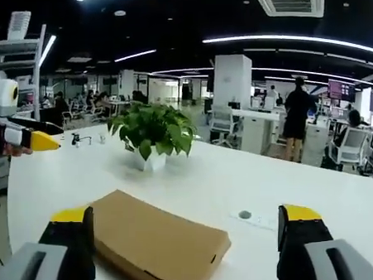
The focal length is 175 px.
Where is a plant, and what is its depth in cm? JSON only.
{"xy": [152, 130], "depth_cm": 66.0}
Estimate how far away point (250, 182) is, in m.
0.656
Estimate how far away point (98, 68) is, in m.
5.987
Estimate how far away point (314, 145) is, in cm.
229.9
